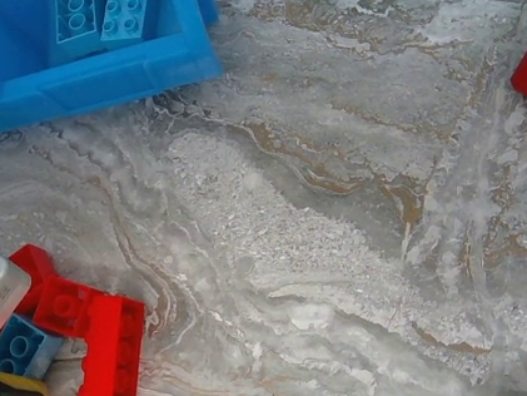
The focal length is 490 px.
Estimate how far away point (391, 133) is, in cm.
29.6
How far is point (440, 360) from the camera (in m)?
0.258
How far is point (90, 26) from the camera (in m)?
0.352
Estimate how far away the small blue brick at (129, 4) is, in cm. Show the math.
Physical span ≈ 3.7 cm
Edge pixels: (106, 2), (157, 8)
Span in the image = √((157 - 106)² + (8 - 2)²) = 51 px
Depth = focal length · physical span / span in the image = 490 · 3.7 / 51 = 35.5 cm
